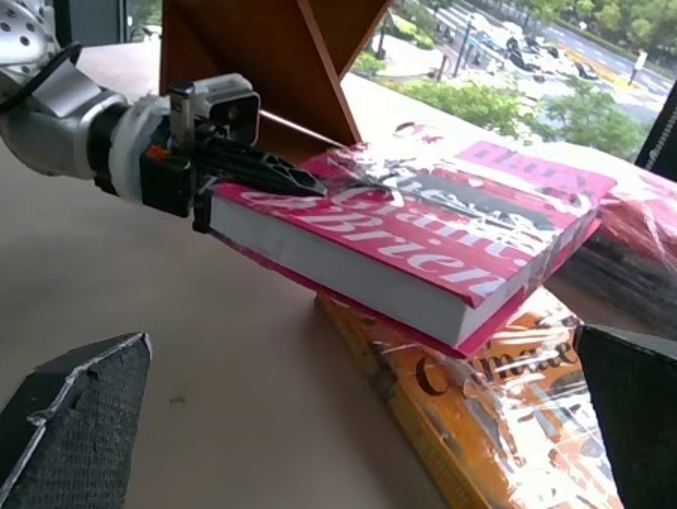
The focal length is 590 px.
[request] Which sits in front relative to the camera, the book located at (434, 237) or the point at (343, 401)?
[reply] That would be the book located at (434, 237).
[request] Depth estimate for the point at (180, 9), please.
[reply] It's about 19.5 inches away.
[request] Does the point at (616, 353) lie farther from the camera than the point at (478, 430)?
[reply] No.
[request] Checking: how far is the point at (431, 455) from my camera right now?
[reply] Depth: 11.7 inches.
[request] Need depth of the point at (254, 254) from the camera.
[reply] The camera is 12.3 inches from the point at (254, 254).
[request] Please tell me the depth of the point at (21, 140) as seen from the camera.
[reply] Somewhere near 13.6 inches.
